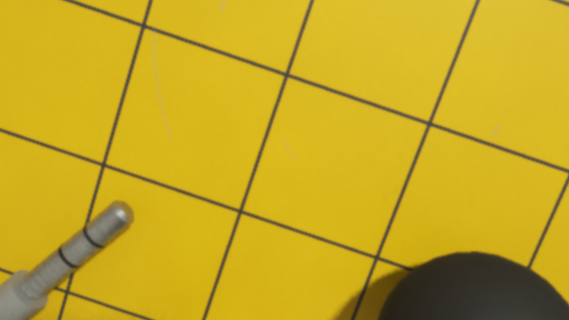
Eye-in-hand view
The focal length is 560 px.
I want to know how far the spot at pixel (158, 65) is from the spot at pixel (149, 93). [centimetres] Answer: 0.6 centimetres
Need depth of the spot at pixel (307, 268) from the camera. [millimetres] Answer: 130 millimetres
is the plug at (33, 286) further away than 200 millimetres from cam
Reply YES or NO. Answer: NO
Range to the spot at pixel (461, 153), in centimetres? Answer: 12.2 centimetres
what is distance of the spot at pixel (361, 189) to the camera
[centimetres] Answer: 12.5 centimetres
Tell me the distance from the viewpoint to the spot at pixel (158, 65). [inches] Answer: 4.8 inches
